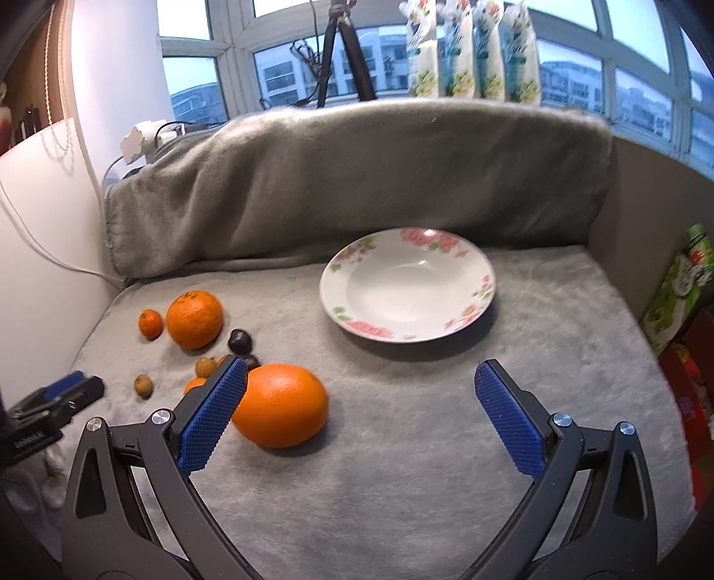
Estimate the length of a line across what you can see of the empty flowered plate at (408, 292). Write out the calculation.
True size ≈ 18.2 cm
Opposite edges: (319, 288), (496, 283)
Size in the image = √((496 − 319)² + (288 − 283)²) = 177 px
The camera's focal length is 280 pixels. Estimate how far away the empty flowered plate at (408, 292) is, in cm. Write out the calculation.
Depth = focal length × true size ÷ size in the image = 280 × 18.2 ÷ 177 = 28.8 cm
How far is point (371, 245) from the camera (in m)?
0.343
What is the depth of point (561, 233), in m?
0.308
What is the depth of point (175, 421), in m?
0.062
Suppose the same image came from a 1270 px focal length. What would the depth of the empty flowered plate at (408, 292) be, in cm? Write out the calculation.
Depth = focal length × true size ÷ size in the image = 1270 × 18.2 ÷ 177 = 130.6 cm
